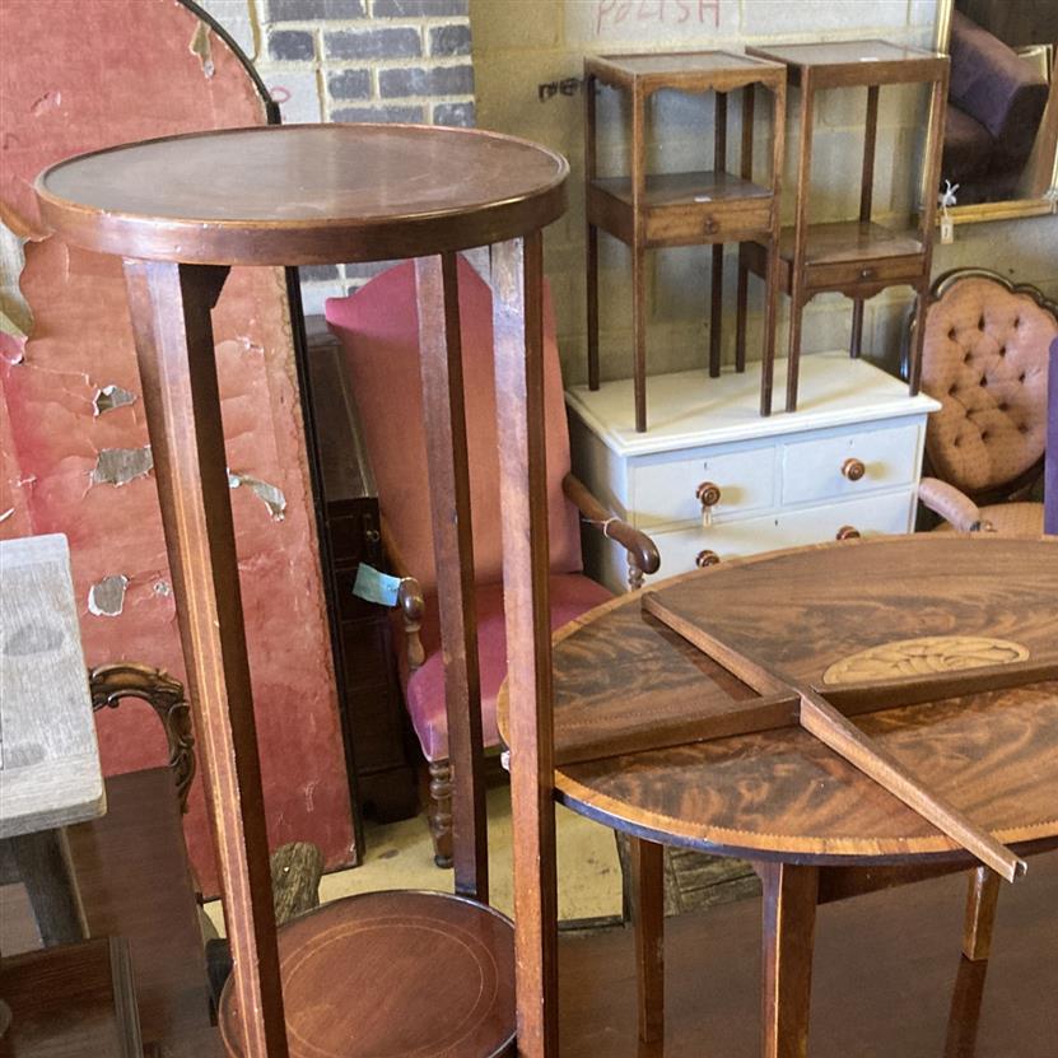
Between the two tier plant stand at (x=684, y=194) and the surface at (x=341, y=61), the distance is 80 centimeters.
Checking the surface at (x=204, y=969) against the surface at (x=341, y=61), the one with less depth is the surface at (x=204, y=969).
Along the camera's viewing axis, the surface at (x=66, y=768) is 257 centimeters out.
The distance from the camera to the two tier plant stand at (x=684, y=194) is 451 centimeters.
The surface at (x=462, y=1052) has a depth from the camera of 271 centimeters.
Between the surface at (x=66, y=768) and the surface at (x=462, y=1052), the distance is 60 centimeters.
